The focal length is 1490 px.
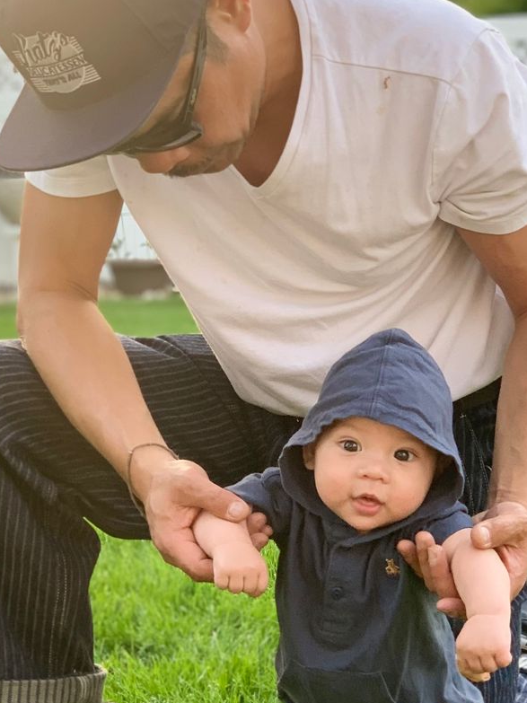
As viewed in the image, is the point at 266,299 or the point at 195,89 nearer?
the point at 195,89

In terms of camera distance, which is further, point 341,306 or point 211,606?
point 211,606

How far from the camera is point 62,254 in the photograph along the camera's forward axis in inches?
81.6

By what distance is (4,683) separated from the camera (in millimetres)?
1862

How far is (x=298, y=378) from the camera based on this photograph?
1996mm

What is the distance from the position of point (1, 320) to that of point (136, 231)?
301 inches

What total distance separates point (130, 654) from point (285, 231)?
115 centimetres

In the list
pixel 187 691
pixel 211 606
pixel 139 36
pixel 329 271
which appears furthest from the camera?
pixel 211 606

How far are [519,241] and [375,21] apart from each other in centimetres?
33

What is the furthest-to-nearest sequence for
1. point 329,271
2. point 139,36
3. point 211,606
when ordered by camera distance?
1. point 211,606
2. point 329,271
3. point 139,36

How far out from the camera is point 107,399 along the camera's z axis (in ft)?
6.26

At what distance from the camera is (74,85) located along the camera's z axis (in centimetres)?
169

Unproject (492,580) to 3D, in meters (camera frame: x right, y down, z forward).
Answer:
(0.25, 0.25, 1.62)

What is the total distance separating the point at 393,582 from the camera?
1727 mm

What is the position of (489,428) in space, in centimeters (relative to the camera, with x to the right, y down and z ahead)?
(31, 11, 207)

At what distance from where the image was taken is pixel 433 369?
1.79 m

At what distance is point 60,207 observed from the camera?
2053 mm

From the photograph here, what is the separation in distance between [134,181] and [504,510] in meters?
0.69

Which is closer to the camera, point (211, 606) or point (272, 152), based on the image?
point (272, 152)

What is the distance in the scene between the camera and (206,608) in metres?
3.10

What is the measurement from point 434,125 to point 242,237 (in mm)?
308

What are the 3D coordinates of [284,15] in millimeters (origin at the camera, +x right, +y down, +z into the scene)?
(25, -417, 1866)

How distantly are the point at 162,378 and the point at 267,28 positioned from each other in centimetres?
52
